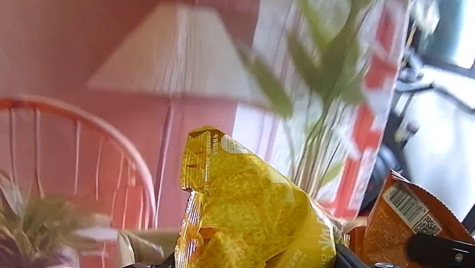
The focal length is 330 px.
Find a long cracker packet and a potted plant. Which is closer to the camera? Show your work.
Long cracker packet: pixel (256, 244), depth ≈ 11.6 cm
Potted plant: pixel (24, 238), depth ≈ 37.6 cm
Depths: 11.6 < 37.6
Closer to the camera: long cracker packet
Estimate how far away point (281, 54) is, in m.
0.52
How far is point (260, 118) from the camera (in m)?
0.54
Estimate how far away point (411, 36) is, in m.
1.91
